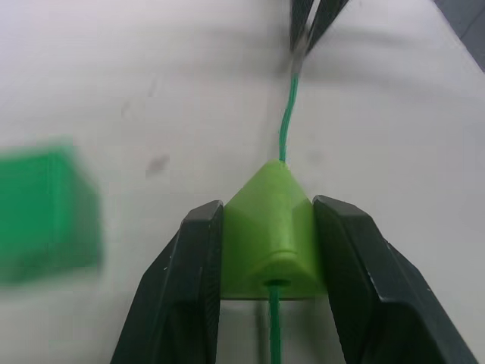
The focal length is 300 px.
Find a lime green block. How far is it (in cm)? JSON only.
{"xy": [270, 233], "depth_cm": 7.3}
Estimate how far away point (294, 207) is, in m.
0.08
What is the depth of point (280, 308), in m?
0.09
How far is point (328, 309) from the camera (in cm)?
8.8
